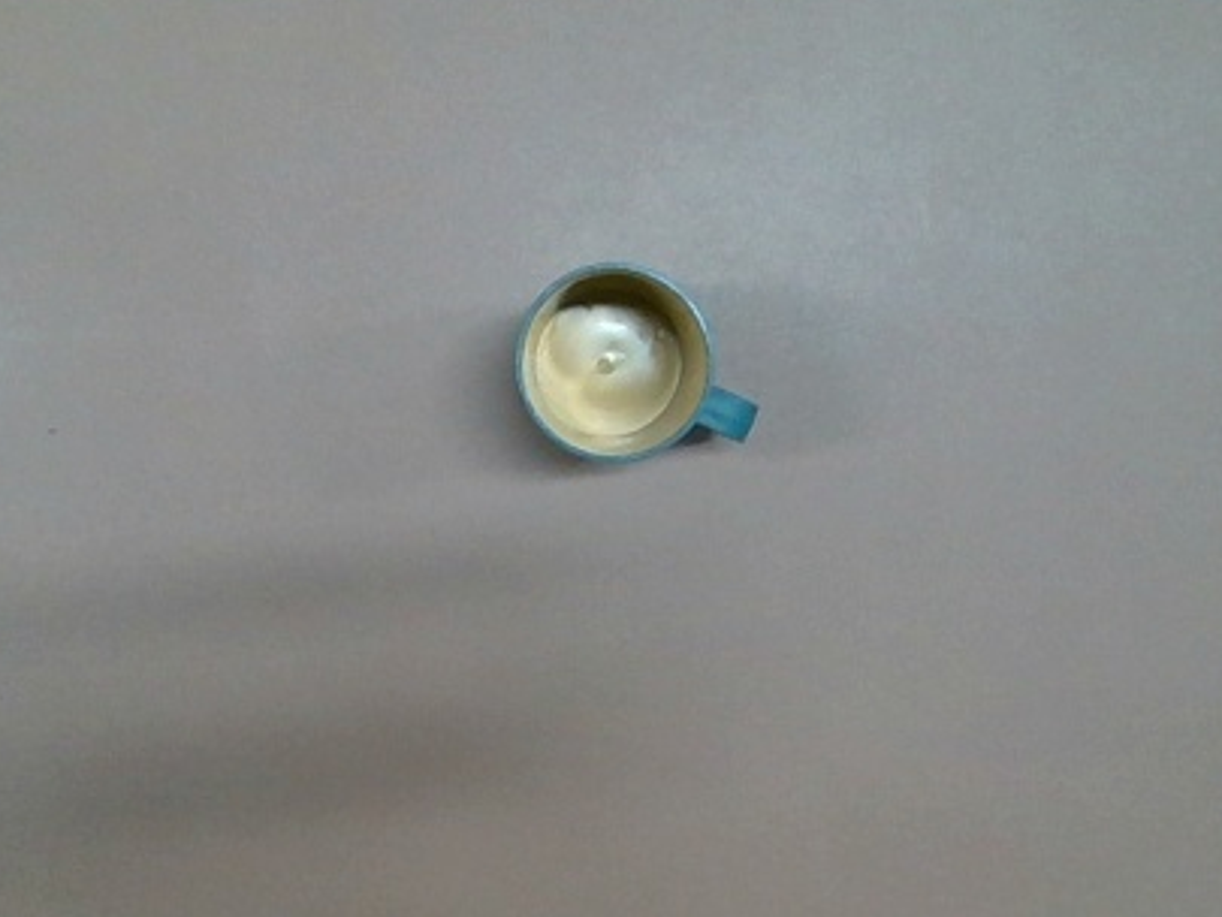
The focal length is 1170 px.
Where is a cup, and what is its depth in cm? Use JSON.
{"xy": [614, 342], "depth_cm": 57.3}
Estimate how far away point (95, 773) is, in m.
0.627
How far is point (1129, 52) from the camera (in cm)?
53.9
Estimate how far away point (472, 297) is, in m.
0.572
